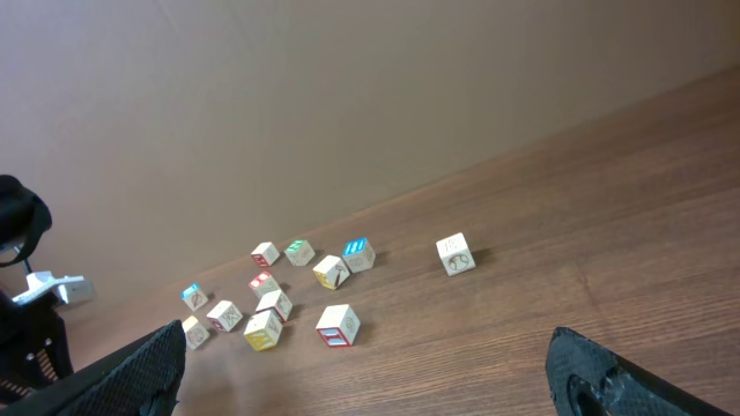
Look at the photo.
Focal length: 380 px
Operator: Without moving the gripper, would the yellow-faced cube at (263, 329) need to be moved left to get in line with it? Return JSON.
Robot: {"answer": false}
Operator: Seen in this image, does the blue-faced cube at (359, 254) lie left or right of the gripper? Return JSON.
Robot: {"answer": "left"}
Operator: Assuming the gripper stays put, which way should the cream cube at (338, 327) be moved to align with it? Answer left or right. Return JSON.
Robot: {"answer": "right"}
